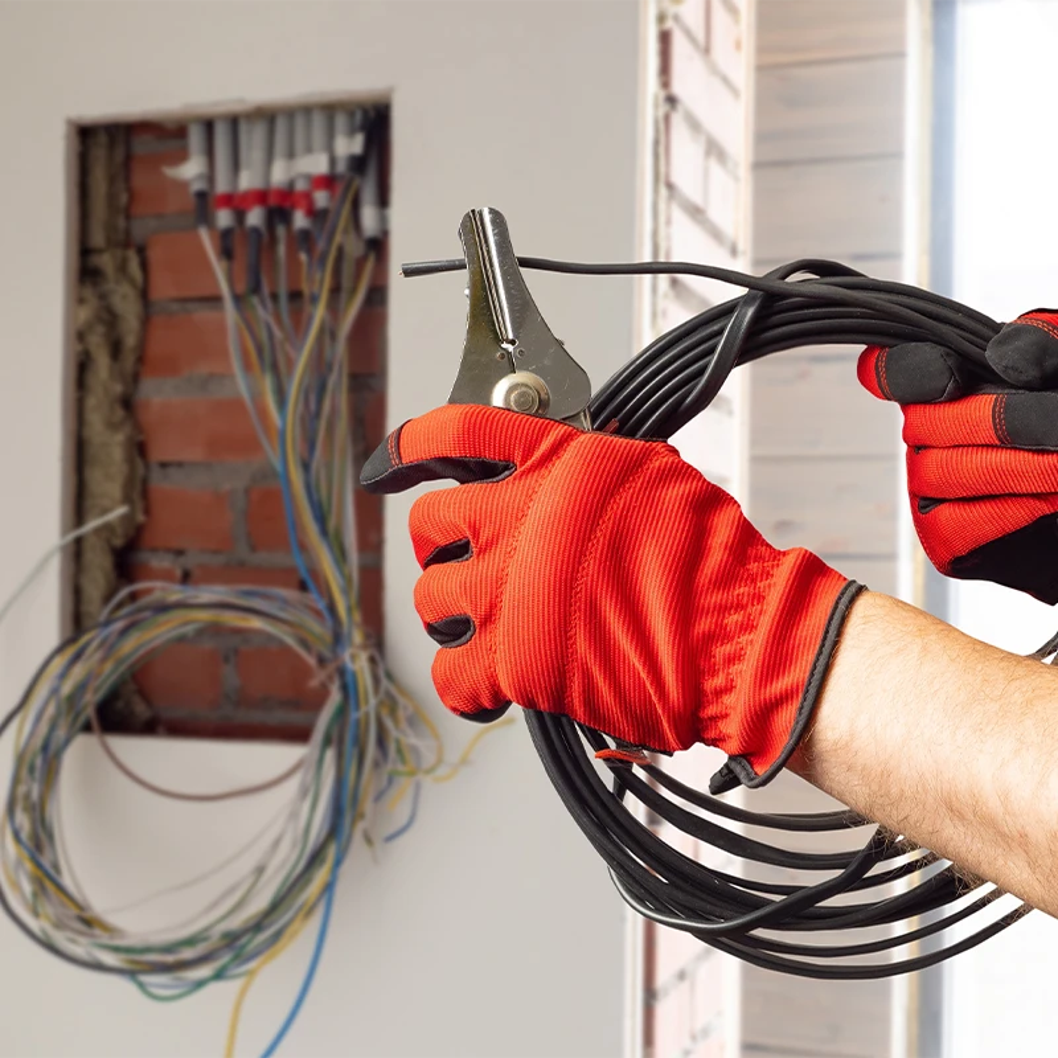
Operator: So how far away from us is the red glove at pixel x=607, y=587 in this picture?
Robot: 67 centimeters.
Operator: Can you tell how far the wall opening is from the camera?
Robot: 111 centimeters.
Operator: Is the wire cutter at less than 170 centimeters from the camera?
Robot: Yes.
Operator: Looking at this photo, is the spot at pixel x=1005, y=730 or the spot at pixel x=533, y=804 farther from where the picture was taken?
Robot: The spot at pixel x=533, y=804.
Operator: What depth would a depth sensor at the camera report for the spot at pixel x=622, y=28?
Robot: 100 centimeters.
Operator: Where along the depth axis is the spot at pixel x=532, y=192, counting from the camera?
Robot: 101 centimeters.
